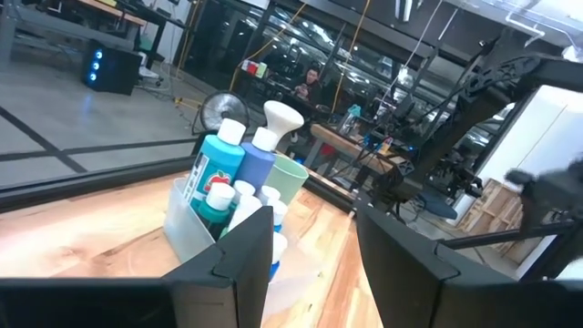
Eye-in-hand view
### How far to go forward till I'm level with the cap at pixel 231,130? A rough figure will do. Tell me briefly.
Approximately 23 centimetres.

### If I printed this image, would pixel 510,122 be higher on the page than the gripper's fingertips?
Yes.

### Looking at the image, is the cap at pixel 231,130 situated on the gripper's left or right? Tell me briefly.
Confirmed: left.

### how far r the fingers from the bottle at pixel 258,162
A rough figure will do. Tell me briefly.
Estimated at 26 centimetres.

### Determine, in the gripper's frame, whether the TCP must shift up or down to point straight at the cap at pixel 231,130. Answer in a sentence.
To aim directly at the cap at pixel 231,130, the end effector must shift, in its own frame, down.

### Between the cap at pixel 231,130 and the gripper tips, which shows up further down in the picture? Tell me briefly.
The gripper tips are further down in the picture.

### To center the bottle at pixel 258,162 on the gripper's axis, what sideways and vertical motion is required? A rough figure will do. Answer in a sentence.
Move the gripper 5 centimetres to the left and 6 centimetres down.

